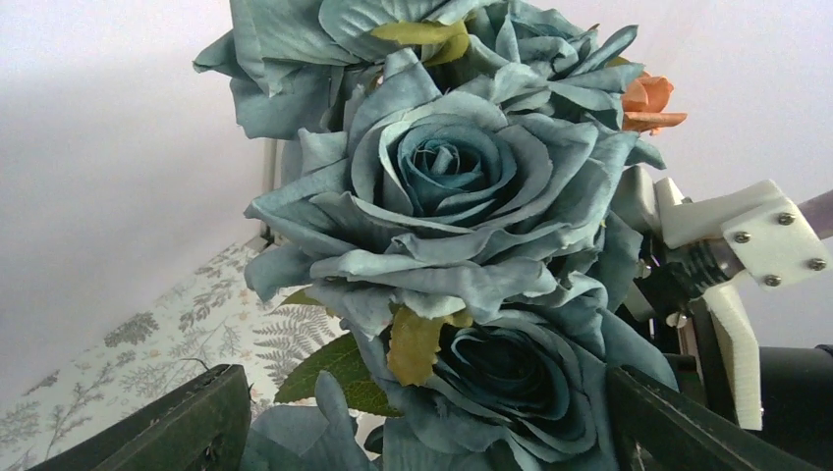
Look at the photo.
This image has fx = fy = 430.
how much further forward from the jaw tips to the blue bloom at [452, 193]
[metres] Roughly is fine.
0.01 metres
Sighting down the gripper, is the blue bloom at [452, 193] within 0.02 metres of that line? Yes or no?
No
